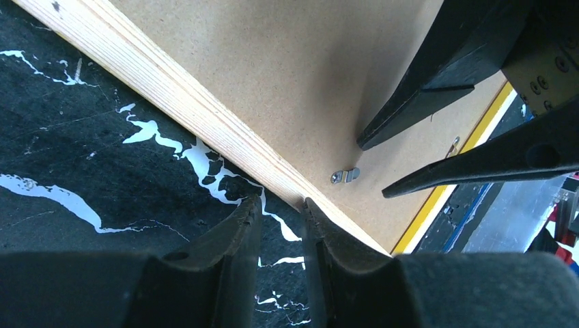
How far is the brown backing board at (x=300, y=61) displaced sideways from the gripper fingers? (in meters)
Right 0.010 m.
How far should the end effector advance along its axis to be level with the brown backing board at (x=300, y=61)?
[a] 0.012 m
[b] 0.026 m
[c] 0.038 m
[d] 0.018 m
c
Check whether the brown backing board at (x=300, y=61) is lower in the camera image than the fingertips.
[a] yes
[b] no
b
